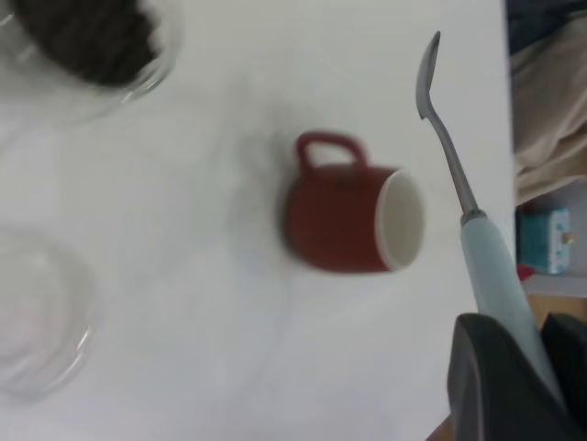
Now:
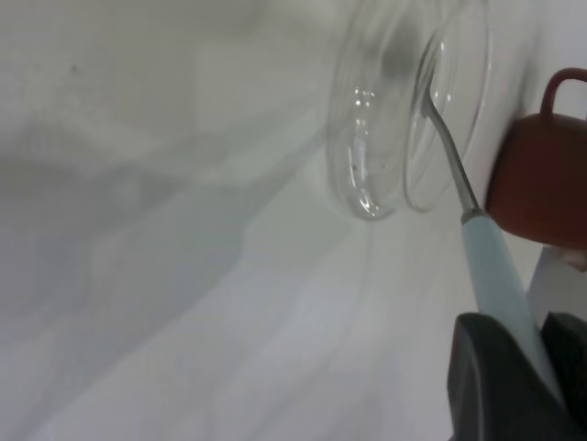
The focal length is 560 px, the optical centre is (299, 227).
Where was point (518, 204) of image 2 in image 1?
[307, 257]
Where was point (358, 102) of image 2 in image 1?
out of view
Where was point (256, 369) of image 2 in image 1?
out of view
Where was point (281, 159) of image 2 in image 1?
out of view
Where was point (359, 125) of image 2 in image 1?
out of view
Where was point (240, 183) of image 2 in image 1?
out of view
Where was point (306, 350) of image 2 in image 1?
out of view
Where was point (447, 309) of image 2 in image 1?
[298, 357]
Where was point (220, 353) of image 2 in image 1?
out of view
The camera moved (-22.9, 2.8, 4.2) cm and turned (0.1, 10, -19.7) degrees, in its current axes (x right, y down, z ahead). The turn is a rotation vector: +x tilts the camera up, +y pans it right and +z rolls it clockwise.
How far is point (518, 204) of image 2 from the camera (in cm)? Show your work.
Match in image 1: (307, 257)
Lens distortion: small
With the camera's turn undone = (307, 257) rotated by (-0.1, -10, 19.7) degrees = (199, 243)
Shift in x = 199 - 518 = -319 px
Pixels from centre = 199 - 299 = -100 px
Depth = (focal length * move right - pixels from centre * move ahead) / shift = (560 * (-22.9) - (-100) * 4.2) / (-319) = (-12824 - (-420)) / (-319) = -12404 / (-319) = 38.9 cm
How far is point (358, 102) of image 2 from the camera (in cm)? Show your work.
Match in image 1: out of view, so can't triangulate
Depth by eye ~ 18.9 cm
